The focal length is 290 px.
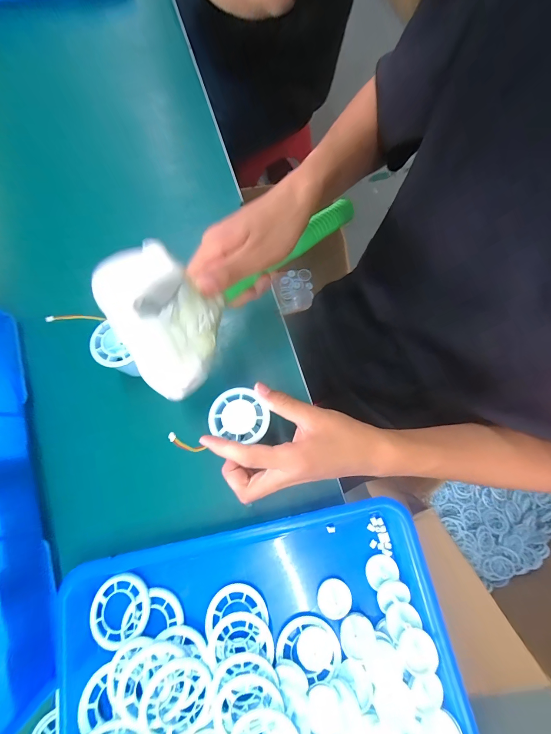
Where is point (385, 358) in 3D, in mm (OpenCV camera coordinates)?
(164, -12, 432)

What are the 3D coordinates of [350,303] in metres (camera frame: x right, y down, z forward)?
(0.117, -0.099, 0.446)

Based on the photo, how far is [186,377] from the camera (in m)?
0.235

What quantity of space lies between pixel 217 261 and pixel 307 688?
374 millimetres

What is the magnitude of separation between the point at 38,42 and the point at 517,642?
5.387 ft

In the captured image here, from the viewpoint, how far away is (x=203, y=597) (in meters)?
0.277

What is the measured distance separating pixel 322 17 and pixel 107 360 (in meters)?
0.791

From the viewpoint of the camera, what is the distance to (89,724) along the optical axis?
240mm

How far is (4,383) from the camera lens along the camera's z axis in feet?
1.041

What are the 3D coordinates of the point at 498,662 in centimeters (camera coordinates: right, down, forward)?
(40.2, 53.4, 52.1)

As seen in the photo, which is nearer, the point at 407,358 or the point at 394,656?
the point at 394,656

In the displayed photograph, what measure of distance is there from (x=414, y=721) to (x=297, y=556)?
0.494 feet

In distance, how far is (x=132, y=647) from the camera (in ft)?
0.839

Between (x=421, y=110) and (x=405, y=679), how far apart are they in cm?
45.7

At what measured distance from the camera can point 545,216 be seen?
0.619 ft

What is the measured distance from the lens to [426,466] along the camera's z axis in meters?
0.279

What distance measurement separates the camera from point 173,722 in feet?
0.779

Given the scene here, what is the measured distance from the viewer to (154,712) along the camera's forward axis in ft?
0.777

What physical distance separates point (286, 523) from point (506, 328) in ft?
0.893

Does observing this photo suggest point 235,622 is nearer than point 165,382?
No

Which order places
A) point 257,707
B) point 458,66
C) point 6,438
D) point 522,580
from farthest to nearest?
1. point 522,580
2. point 6,438
3. point 257,707
4. point 458,66

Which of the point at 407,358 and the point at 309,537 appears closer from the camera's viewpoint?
the point at 309,537

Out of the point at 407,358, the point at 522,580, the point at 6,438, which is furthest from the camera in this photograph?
the point at 522,580
